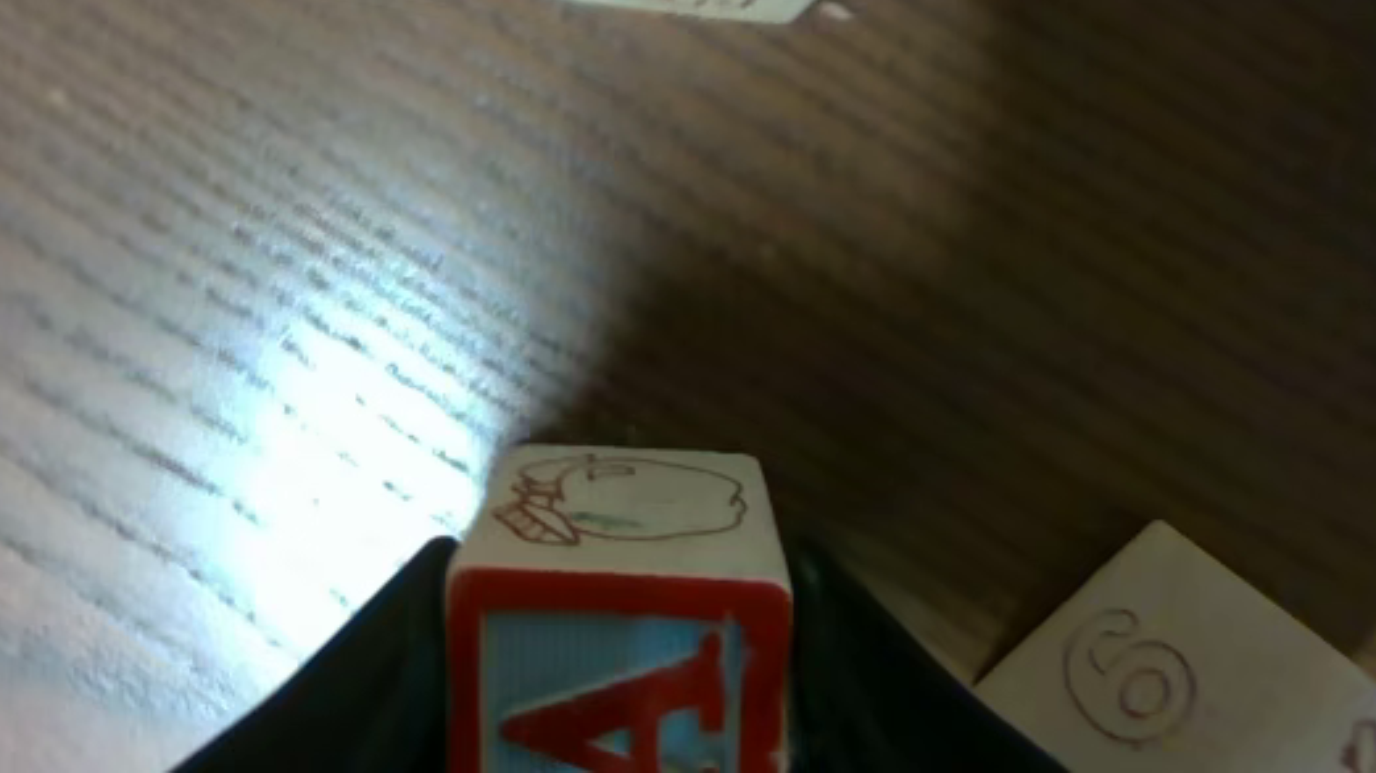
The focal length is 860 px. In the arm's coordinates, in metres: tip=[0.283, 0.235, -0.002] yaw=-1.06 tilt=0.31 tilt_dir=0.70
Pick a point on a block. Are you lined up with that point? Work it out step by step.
Block: at (618, 587)
Where the gripper would land: (604, 609)
Gap right in the image ≈ 0.003 m
Gap up in the image ≈ 0.013 m
Image right, in the arm's axes = (cos(yaw), sin(yaw)) = (cos(-1.06), sin(-1.06)) = (0.489, -0.872)
Image up, in the arm's axes = (-sin(yaw), cos(yaw)) = (0.872, 0.489)
Move = gap right · image right + gap up · image up = 0.003 · (0.489, -0.872) + 0.013 · (0.872, 0.489) = (0.013, 0.004) m
Target = tip + move = (0.283, 0.235) + (0.013, 0.004) = (0.296, 0.239) m
Distance to move = √(0.013² + 0.004²) = 0.014 m
Lined up (within 0.02 m)? 0.014 < 0.02, so yes
